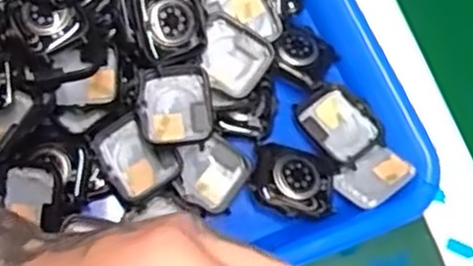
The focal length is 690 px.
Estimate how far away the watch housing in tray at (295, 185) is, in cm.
37.0
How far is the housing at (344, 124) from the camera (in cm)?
39.7
